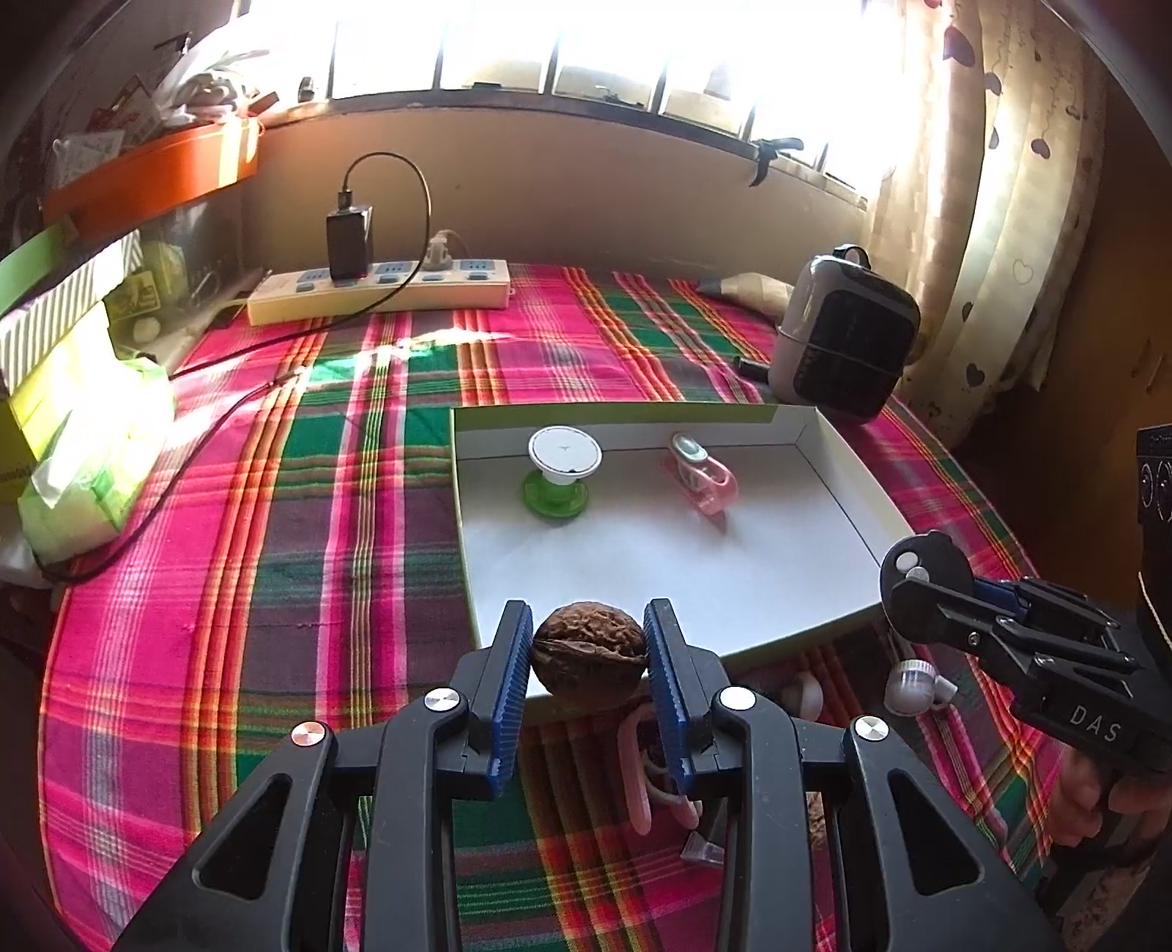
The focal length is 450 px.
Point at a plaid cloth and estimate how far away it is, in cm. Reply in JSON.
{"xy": [294, 586], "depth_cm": 16.9}
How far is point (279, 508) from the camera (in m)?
0.195
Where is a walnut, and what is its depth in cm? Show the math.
Position in the image: (587, 656)
Edges: (537, 631), (641, 676)
Size in the image = sqrt((641 - 537)^2 + (676 - 631)^2) = 113 px
Actual size ≈ 2.9 cm
Distance = focal length * actual size / size in the image = 450 * 2.9 / 113 = 11.5 cm
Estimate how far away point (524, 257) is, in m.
0.530
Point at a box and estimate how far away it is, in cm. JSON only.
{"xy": [767, 580], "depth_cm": 21.8}
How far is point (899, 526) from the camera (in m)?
0.222
